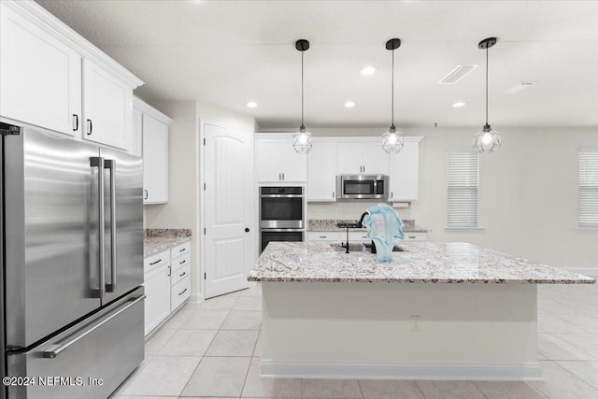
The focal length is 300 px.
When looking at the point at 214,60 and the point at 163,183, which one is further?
the point at 163,183

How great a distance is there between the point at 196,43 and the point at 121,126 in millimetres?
902

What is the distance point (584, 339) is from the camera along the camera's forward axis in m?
2.90

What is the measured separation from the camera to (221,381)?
2244 mm

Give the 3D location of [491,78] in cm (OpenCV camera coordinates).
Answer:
(205, -128, 321)

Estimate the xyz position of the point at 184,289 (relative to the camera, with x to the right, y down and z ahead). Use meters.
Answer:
(-1.39, 1.09, 3.68)

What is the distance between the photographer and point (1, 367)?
54.0 inches

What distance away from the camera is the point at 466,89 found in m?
3.53

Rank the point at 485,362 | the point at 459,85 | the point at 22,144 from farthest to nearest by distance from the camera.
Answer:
the point at 459,85 → the point at 485,362 → the point at 22,144

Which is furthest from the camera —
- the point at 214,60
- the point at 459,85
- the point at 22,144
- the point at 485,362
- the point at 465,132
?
the point at 465,132

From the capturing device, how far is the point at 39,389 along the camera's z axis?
4.75 feet

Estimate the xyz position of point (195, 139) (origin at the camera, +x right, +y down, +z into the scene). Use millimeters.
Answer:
(-1339, -776, 3922)

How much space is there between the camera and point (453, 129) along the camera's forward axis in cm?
534

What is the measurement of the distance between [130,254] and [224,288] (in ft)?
7.21

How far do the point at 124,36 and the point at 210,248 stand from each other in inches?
100

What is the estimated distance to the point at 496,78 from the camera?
3184 millimetres

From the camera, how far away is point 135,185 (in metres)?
2.22

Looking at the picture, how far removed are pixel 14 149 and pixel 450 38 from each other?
114 inches

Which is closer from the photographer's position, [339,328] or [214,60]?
[339,328]

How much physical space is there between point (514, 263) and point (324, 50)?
2244 mm

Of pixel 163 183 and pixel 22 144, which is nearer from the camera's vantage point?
pixel 22 144

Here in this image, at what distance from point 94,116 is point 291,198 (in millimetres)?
2986

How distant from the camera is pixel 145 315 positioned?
109 inches
